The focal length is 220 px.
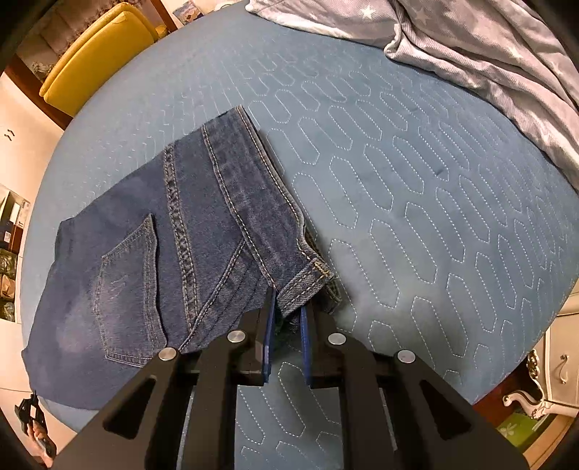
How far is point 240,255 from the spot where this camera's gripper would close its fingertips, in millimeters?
44

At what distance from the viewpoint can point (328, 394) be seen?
12.8 centimetres

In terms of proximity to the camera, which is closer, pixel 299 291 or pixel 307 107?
pixel 299 291

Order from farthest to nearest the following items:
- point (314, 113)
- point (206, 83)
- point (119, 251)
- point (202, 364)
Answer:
point (206, 83) > point (314, 113) > point (119, 251) > point (202, 364)

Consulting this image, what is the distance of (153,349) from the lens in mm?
138

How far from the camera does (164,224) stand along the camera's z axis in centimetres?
15.8

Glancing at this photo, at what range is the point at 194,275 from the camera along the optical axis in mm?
142

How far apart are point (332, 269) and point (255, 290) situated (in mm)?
58

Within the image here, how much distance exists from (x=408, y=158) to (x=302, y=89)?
0.154 m

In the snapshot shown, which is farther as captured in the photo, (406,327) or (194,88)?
(194,88)

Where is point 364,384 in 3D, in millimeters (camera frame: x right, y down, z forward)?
(22, 43, 53)

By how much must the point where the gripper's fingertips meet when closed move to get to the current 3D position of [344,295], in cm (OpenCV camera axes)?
(3.6, 0.1, 1.9)

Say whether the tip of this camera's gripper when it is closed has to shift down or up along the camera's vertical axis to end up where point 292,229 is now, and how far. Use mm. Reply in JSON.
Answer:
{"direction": "up", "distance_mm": 43}

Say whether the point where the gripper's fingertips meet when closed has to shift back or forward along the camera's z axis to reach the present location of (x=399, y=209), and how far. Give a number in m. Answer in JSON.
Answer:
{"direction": "forward", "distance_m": 0.030}

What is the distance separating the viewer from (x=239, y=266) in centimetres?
13.6

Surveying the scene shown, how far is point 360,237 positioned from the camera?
0.521ft

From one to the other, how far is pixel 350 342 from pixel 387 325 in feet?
0.254

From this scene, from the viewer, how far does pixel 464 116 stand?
174mm

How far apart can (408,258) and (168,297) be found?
0.181m

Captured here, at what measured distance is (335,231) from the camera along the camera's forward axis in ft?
0.539

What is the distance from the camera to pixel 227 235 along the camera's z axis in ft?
0.469

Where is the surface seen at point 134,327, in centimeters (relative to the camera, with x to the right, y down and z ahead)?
(-13.9, 7.6, 14.9)

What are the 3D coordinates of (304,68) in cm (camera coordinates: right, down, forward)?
(1.9, -24.3, 24.4)

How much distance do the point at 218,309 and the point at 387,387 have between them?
0.356 feet

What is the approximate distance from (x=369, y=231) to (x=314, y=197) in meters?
0.052

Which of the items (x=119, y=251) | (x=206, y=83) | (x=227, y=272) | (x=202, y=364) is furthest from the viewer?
(x=206, y=83)

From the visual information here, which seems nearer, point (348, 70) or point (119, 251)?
point (119, 251)
